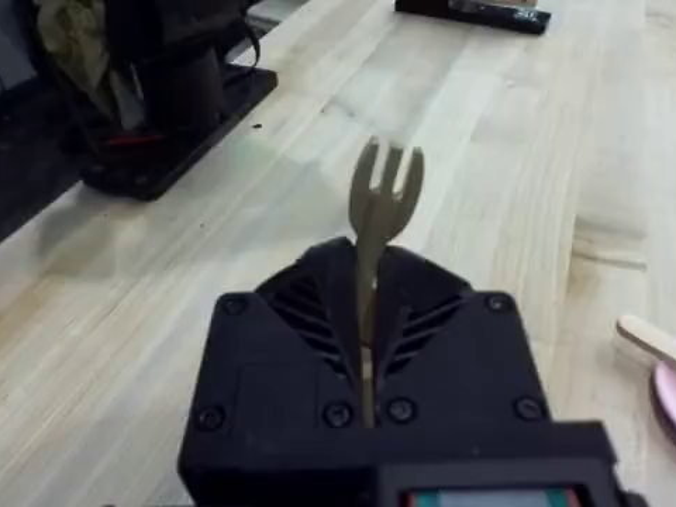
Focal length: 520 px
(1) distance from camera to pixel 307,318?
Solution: ~15.6 centimeters
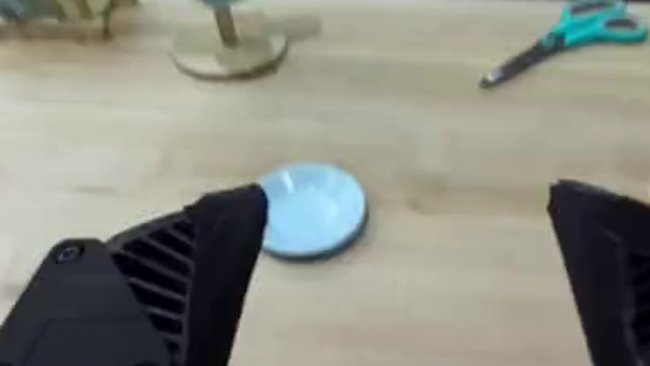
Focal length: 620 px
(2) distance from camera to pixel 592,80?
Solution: ~51.0 centimeters
